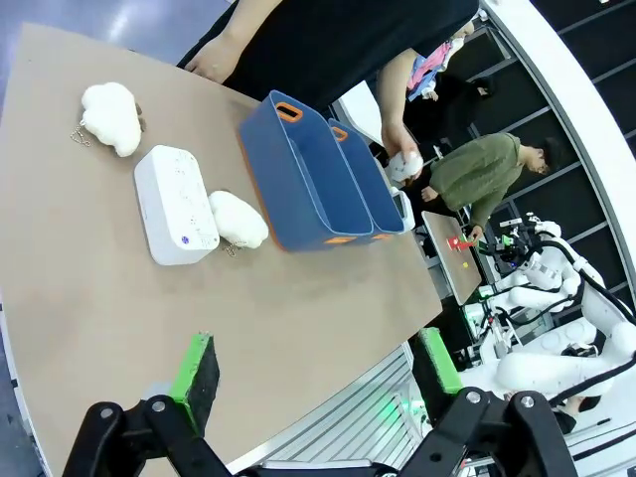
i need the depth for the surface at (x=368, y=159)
roughly 90.9cm
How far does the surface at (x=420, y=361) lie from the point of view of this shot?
roughly 13.2cm
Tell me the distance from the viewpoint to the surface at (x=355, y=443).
roughly 73.9cm
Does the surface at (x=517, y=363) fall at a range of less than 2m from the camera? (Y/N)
Y
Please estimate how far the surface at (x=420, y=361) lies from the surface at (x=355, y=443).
roughly 73.6cm
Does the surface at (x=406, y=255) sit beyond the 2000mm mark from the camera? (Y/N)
N
